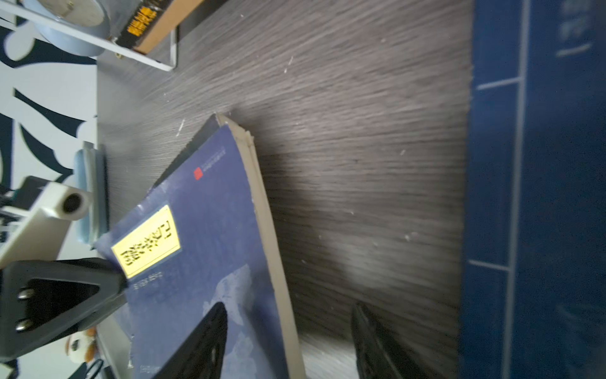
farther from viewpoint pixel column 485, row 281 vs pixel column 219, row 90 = pixel column 219, row 90
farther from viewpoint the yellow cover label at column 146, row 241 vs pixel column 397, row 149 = the yellow cover label at column 146, row 241
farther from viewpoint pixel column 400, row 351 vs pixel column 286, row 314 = pixel column 286, row 314
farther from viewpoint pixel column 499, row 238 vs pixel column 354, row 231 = pixel column 354, row 231
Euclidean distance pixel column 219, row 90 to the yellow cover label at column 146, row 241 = 12 cm
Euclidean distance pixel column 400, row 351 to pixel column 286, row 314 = 4 cm
